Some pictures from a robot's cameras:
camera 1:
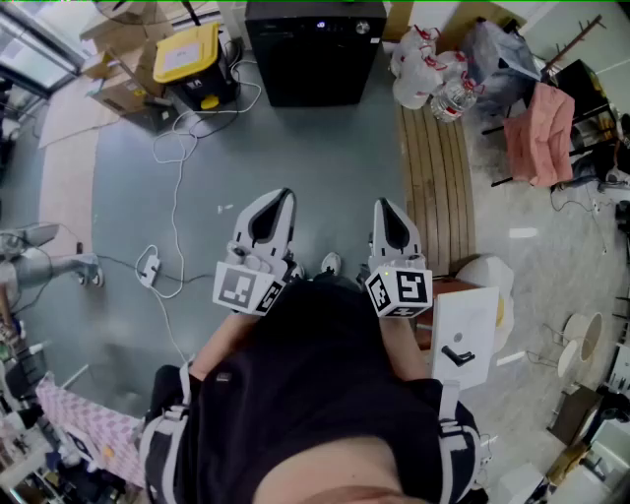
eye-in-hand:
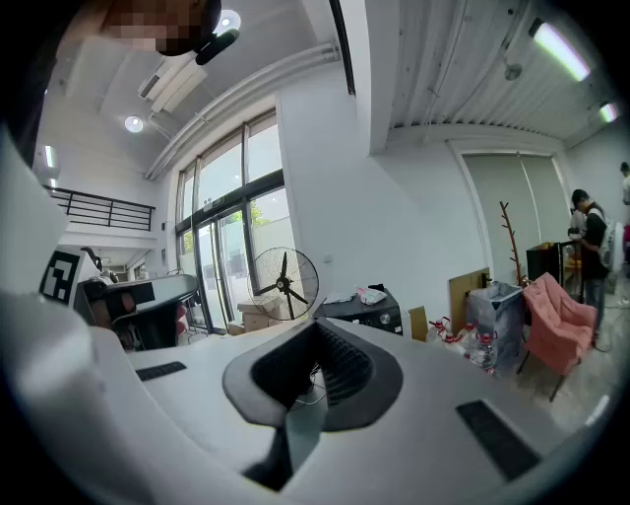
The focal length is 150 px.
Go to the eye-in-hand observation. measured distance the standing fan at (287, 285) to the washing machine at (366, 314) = 1.0 meters
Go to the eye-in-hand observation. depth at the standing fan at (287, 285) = 1.7 meters
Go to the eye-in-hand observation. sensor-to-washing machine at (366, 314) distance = 0.9 meters
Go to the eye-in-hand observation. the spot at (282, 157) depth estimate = 2.1 meters
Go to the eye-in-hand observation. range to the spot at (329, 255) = 1.9 meters
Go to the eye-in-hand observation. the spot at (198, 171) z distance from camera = 3.3 meters
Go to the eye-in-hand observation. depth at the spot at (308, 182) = 1.9 meters
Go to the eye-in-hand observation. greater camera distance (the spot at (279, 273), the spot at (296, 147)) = the spot at (296, 147)
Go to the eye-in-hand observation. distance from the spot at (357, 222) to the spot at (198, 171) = 4.6 meters
